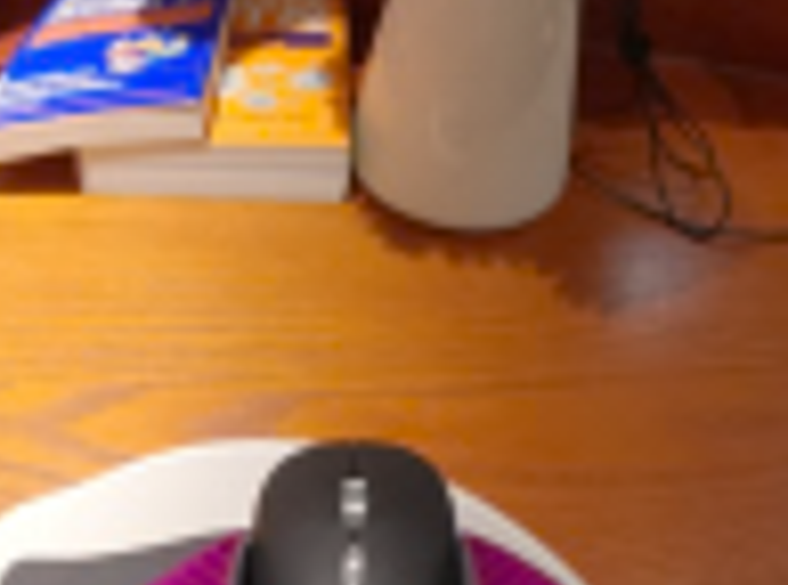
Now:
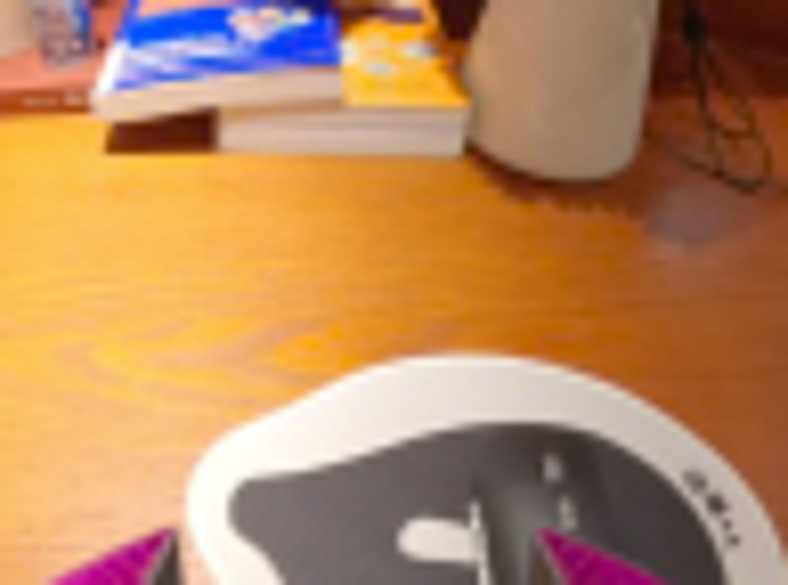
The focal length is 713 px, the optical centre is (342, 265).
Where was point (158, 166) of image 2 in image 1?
[24, 209]
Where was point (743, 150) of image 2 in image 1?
[702, 190]
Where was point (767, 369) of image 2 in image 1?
[686, 467]
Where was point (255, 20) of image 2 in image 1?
[131, 51]
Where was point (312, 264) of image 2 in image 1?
[148, 322]
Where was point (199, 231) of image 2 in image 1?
[44, 281]
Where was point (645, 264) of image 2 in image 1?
[548, 331]
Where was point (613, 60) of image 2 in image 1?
[516, 88]
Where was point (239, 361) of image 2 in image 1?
[48, 428]
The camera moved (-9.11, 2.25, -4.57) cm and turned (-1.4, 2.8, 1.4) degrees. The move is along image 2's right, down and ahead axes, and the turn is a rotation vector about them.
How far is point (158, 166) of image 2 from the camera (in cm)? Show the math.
In image 1: (24, 209)
Lens distortion: too large to triangulate
Depth by eye ≈ 41.5 cm
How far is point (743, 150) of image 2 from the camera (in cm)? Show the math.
In image 1: (702, 190)
Lens distortion: too large to triangulate
Depth by eye ≈ 47.9 cm
